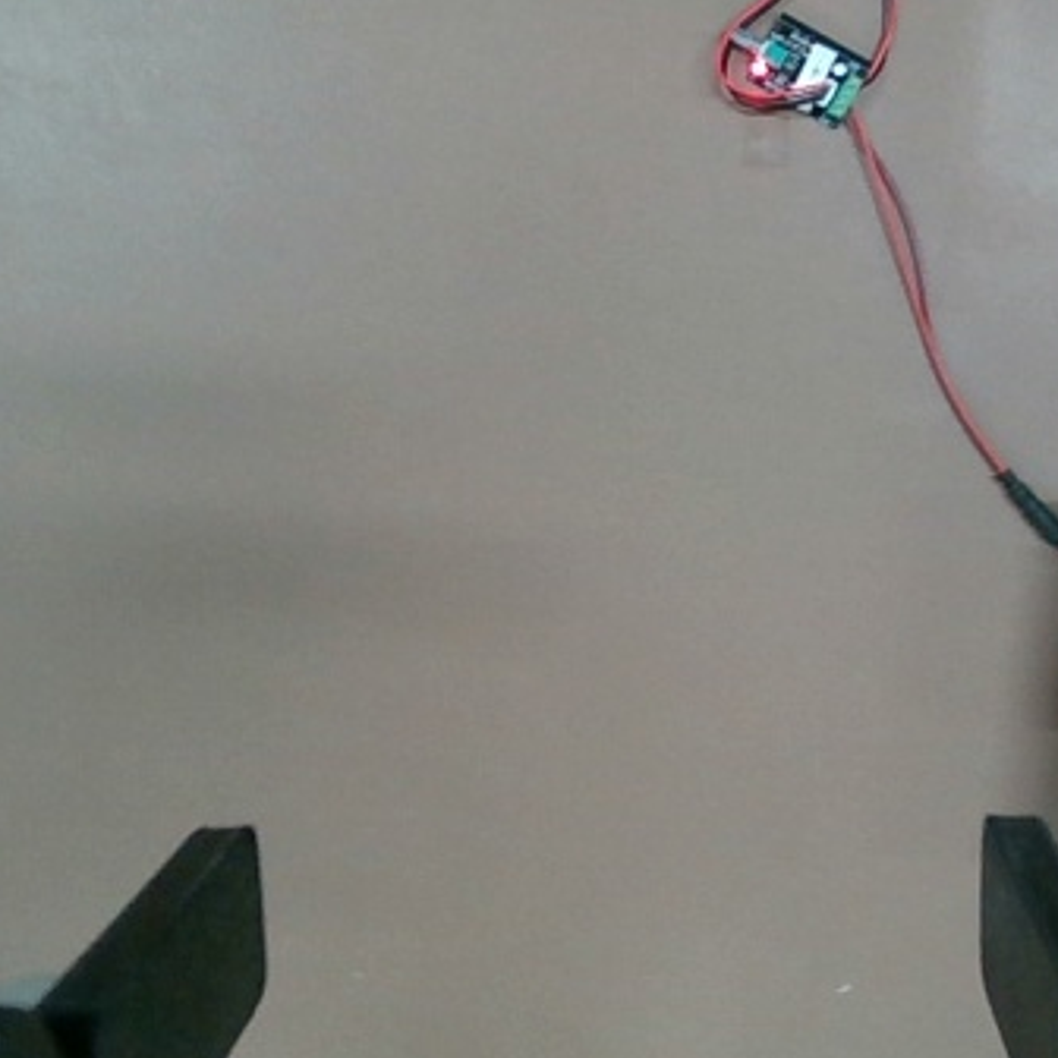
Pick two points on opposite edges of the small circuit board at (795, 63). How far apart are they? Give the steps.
Actual span ≈ 5.1 cm
Edge pixels: (760, 42), (855, 98)
Span in the image = √((855 − 760)² + (98 − 42)²) = 110 px
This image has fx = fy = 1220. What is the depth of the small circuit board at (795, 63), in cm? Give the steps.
Distance = focal length × actual span / span in the image = 1220 × 5.1 / 110 = 56.6 cm
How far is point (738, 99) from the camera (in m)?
0.578
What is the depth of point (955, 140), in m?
0.584
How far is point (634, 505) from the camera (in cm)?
60.1
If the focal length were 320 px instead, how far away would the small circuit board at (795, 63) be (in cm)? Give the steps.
Distance = focal length × actual span / span in the image = 320 × 5.1 / 110 = 14.8 cm
